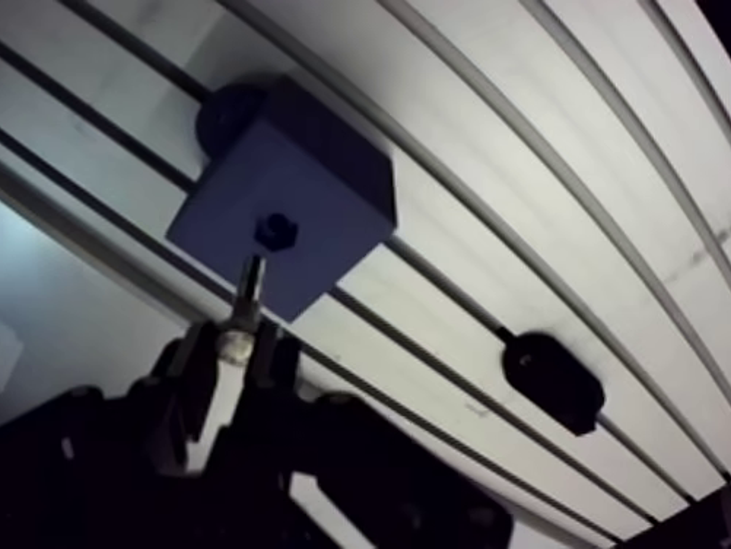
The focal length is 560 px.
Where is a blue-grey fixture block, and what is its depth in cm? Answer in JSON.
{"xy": [302, 170], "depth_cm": 22.3}
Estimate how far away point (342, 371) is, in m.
0.40
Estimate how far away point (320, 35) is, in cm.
25.4
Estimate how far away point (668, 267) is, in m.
0.32
